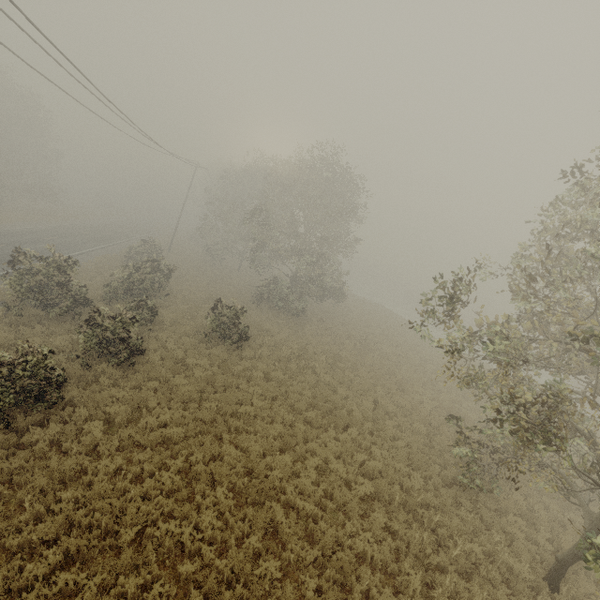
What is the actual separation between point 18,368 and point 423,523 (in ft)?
44.0

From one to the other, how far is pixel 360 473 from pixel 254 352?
9247 millimetres

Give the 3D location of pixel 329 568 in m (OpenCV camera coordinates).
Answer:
(0.76, 6.92, 7.73)

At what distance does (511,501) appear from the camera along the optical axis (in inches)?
450

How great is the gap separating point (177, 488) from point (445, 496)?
9.27 m

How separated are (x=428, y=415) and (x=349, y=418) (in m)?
5.53

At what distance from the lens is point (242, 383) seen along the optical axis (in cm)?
1458

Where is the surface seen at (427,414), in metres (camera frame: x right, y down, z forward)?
(7.30, 6.56, 17.12)

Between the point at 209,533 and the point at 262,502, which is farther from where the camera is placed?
the point at 262,502

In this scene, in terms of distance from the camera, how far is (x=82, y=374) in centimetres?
1175

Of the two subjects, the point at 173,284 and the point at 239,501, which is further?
the point at 173,284

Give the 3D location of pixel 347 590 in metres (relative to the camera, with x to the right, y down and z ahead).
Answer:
(1.19, 7.27, 7.52)

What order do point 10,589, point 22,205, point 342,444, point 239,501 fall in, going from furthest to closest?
point 22,205, point 342,444, point 239,501, point 10,589

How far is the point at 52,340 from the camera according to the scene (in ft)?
44.3

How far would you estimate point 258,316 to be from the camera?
24.7 m

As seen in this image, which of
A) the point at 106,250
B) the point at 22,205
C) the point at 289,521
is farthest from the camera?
the point at 22,205

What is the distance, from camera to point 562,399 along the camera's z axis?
711 cm

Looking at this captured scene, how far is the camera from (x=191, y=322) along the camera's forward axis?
19.7 meters

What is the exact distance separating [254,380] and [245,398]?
5.49 feet

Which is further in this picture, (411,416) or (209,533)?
(411,416)

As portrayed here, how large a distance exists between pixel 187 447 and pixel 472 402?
17.9m
